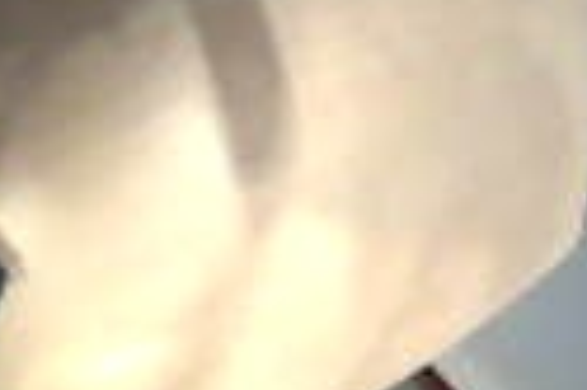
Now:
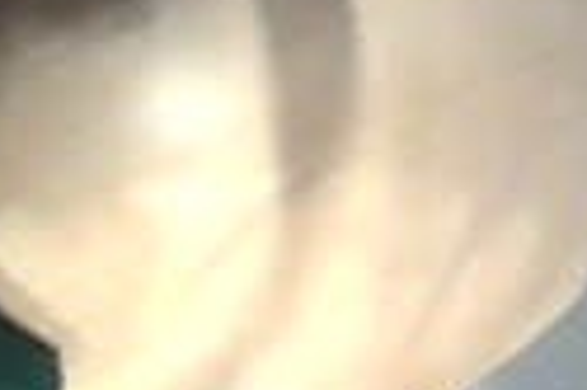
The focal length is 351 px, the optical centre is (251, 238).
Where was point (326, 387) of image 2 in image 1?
[303, 289]
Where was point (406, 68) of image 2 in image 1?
out of view
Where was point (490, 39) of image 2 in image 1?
out of view
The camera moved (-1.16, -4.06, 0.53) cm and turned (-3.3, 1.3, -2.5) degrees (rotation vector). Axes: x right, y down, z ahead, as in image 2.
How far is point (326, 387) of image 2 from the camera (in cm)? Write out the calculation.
Same point in image 1: (303, 289)
Lens distortion: too large to triangulate
Estimated depth ≈ 11.6 cm
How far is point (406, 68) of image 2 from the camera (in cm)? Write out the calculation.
Same point in image 1: out of view, so can't triangulate
Estimated depth ≈ 6.4 cm
